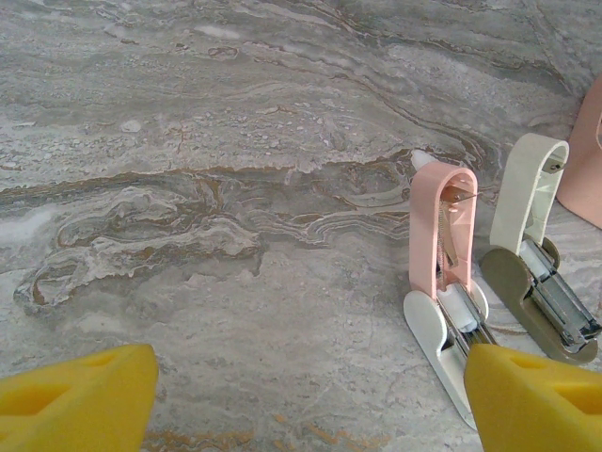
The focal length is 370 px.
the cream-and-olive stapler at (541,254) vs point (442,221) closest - Point (442,221).
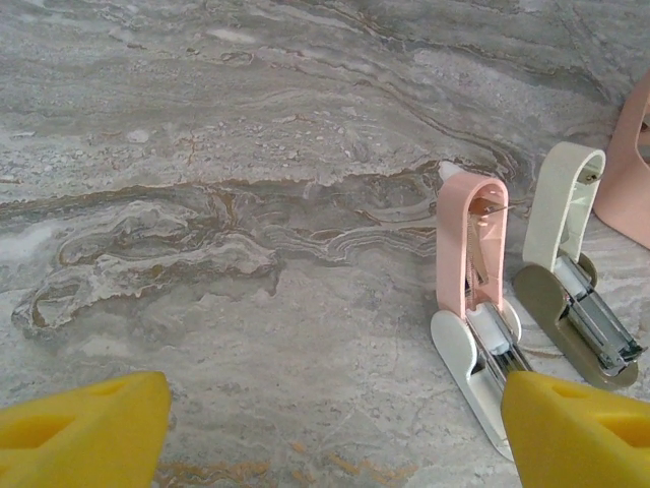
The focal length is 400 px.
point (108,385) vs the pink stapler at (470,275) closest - Point (108,385).
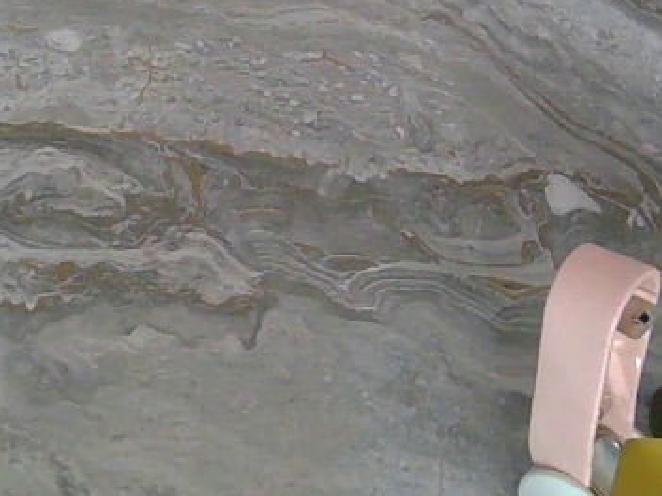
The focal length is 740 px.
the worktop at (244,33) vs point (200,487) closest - Point (200,487).
